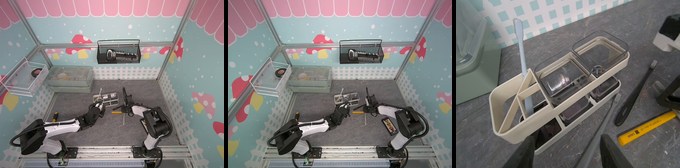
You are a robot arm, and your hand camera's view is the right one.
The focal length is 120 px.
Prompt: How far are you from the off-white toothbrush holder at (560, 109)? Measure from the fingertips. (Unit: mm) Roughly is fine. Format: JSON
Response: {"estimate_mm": 71}

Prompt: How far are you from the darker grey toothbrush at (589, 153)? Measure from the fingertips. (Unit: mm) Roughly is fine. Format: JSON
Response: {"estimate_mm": 141}

